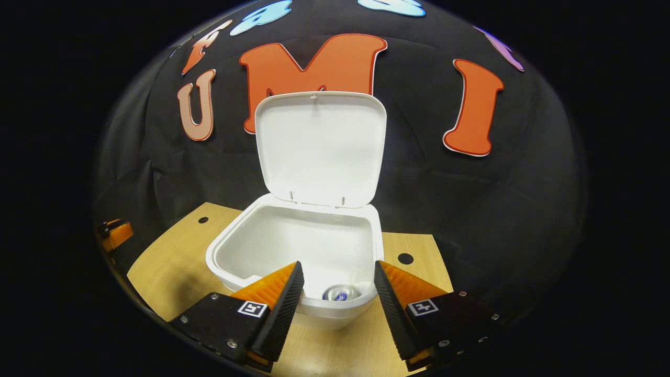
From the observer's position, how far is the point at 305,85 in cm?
27.7

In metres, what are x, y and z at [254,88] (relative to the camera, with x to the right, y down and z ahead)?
(-0.194, -0.280, 0.288)

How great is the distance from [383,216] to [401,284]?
1.360ft

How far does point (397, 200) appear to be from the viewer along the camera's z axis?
0.45m

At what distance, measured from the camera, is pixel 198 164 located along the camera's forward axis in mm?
486

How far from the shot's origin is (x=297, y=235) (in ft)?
1.04

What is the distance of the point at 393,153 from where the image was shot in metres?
0.36

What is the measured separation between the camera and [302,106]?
0.616 ft

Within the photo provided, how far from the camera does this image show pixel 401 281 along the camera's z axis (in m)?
0.10

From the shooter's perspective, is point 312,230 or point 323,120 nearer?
point 323,120

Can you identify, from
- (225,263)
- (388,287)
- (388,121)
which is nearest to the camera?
(388,287)

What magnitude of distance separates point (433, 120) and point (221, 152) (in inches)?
23.59

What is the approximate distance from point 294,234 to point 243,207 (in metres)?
0.41

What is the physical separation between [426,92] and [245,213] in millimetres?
429

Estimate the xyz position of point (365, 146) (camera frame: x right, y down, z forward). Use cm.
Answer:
(3.9, -6.8, 21.0)

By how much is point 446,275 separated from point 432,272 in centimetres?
5.0

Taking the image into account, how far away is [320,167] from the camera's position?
24.0 cm

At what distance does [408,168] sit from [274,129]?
31.6cm

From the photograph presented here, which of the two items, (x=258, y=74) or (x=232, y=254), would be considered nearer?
(x=232, y=254)

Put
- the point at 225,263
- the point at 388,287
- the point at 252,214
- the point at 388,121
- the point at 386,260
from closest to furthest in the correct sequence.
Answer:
1. the point at 388,287
2. the point at 225,263
3. the point at 252,214
4. the point at 388,121
5. the point at 386,260

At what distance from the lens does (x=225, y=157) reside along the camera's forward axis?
1.464ft

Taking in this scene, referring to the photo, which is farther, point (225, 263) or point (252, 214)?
point (252, 214)

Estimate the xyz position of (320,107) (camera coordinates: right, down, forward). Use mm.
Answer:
(-20, -123, 186)
